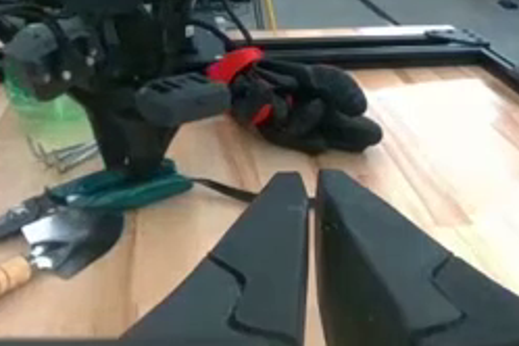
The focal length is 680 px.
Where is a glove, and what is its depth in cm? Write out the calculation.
Pixel: (297, 101)
Opposite edges: (284, 147), (304, 66)
Size in the image = sqrt((304 - 284)**2 + (147 - 66)**2) = 83 px
Physical size ~ 7.2 cm
Distance = focal length * physical size / size in the image = 680 * 7.2 / 83 = 59.0 cm
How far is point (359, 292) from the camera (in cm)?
7.7
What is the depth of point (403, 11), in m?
4.71
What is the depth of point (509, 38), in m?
4.01
